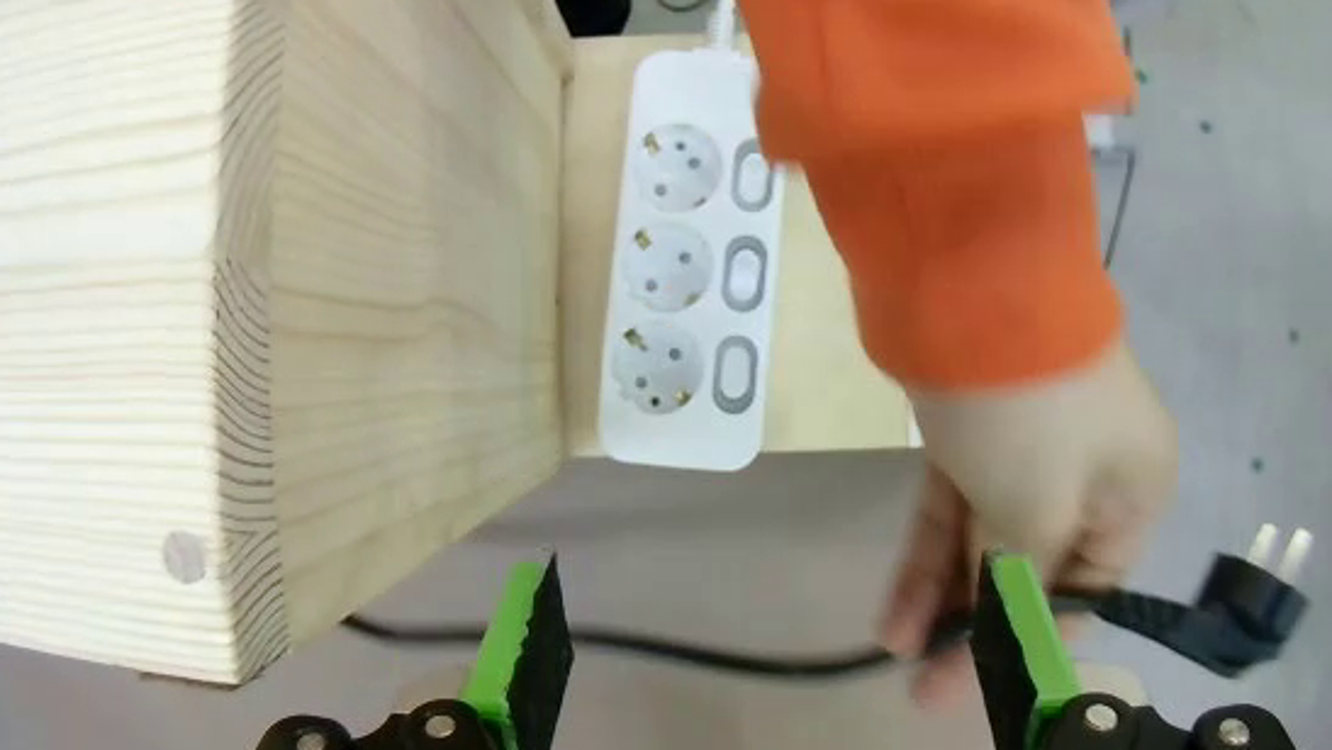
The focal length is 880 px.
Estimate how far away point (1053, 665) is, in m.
0.106
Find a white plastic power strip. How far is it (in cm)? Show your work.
Position in the image: (697, 230)
Opposite edges: (677, 467), (712, 47)
Size in pixels = sqrt((712 - 677)^2 + (467 - 47)^2) = 421 px
Actual size: about 18.2 cm
Depth = focal length * actual size / size in pixels = 880 * 18.2 / 421 = 38.0 cm
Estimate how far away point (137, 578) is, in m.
0.109
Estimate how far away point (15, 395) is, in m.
0.108
